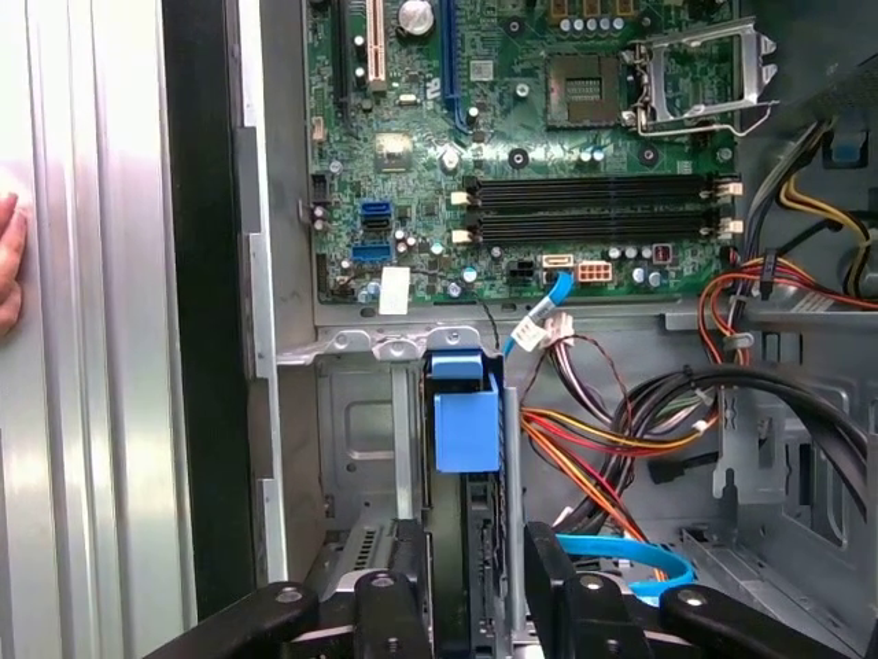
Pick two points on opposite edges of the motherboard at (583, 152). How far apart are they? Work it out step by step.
Real span ≈ 24.4 cm
Opposite edges: (310, 152), (734, 152)
Apparent span = 734 - 310 = 424 px
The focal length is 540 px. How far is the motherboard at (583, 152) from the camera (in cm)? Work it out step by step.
Distance = focal length · real span / apparent span = 540 · 24.4 / 424 = 31.1 cm
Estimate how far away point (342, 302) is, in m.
0.318
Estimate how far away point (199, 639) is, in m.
0.090
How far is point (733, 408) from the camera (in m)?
0.275
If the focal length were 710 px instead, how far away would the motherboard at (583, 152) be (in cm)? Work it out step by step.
Distance = focal length · real span / apparent span = 710 · 24.4 / 424 = 40.9 cm
